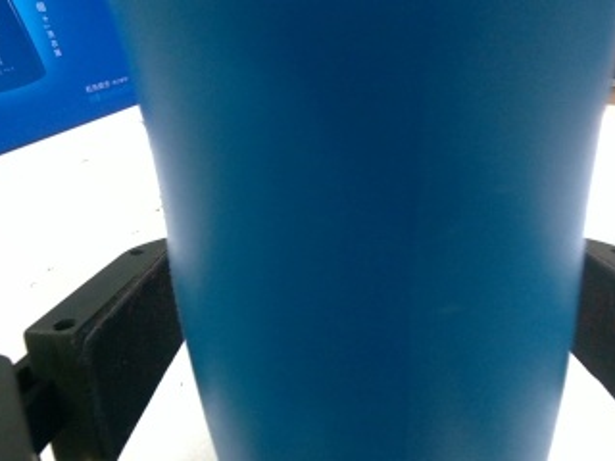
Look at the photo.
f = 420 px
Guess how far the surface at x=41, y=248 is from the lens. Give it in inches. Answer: 9.0
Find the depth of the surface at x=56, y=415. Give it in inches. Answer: 2.5
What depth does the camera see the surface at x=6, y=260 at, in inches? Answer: 8.8
